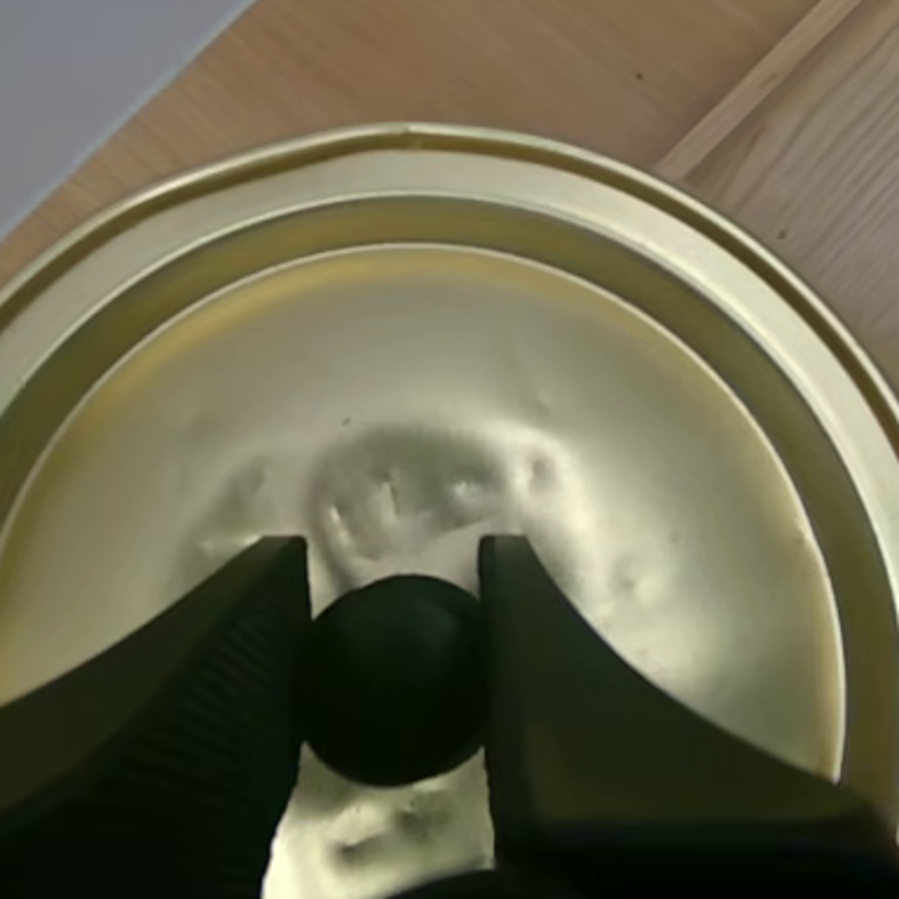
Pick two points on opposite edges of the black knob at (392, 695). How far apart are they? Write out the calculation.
True span ≈ 2.6 cm
Edges: (392, 577), (392, 785)
Apparent span = 785 − 577 = 208 px
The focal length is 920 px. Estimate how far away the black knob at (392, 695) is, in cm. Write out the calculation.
Distance from the camera = focal length × true span / apparent span = 920 × 2.6 / 208 = 11.5 cm
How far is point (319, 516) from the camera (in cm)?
14.5
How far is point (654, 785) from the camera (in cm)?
6.2
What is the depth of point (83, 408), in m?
0.147
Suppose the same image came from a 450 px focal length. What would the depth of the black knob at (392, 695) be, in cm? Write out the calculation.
Distance from the camera = focal length × true span / apparent span = 450 × 2.6 / 208 = 5.6 cm
